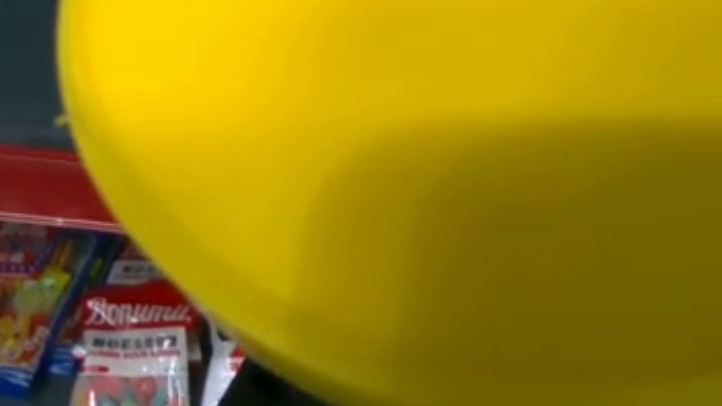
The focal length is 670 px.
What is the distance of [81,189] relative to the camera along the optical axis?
0.36 m

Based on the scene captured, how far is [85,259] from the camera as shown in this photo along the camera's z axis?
2.597 ft

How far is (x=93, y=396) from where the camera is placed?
0.71 meters

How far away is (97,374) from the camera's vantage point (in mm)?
714

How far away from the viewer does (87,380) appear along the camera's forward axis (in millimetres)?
713

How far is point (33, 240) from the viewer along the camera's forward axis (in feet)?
2.62

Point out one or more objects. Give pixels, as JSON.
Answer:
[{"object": "yellow-lidded can", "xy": [581, 140]}]

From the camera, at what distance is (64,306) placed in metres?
0.76

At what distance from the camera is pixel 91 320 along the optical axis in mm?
743

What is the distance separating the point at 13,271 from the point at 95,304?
0.320ft

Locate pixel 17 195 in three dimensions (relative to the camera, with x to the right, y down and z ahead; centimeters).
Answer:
(-16.6, -0.3, 36.1)

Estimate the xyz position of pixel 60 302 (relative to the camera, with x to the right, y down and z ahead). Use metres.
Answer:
(-0.310, 0.105, 0.758)

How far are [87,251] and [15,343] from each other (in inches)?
4.69
